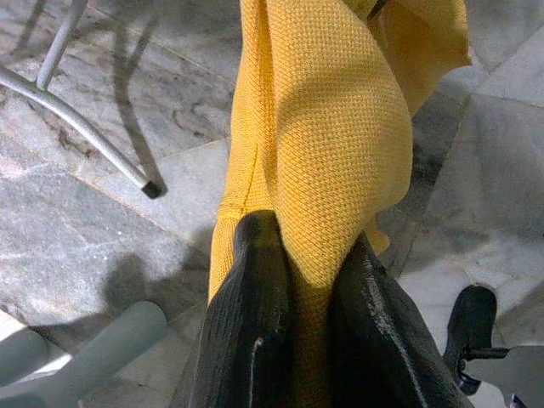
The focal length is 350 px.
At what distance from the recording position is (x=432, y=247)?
63.1cm

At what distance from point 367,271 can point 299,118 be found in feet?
0.113

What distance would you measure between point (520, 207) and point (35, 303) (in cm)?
98.3

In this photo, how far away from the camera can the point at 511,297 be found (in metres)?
0.621

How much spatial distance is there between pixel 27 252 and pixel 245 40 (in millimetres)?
817

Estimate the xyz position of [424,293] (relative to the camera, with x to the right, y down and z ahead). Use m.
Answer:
(0.278, 0.166, 0.631)

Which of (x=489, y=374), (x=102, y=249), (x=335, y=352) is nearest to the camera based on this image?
(x=335, y=352)

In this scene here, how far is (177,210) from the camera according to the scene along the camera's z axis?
67.0cm

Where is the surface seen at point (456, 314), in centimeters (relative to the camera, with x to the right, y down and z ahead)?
(34.3, 20.7, 64.0)

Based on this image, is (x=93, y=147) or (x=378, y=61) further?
(x=93, y=147)

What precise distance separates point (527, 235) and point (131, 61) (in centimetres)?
80.0

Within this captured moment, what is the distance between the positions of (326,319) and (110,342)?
24.66 inches

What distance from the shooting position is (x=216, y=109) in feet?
2.088

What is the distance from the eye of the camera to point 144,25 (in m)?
0.637

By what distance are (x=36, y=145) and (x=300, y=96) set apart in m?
0.769

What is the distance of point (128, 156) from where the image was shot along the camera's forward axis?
2.161 feet

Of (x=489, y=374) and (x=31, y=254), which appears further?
(x=31, y=254)

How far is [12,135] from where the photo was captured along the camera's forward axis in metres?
0.662

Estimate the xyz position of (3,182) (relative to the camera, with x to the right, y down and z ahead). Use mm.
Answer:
(-551, -44, 698)

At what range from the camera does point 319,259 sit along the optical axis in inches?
2.59

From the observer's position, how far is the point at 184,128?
0.646 meters

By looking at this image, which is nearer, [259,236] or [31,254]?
[259,236]

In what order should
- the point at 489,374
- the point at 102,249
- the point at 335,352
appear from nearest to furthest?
the point at 335,352 < the point at 489,374 < the point at 102,249
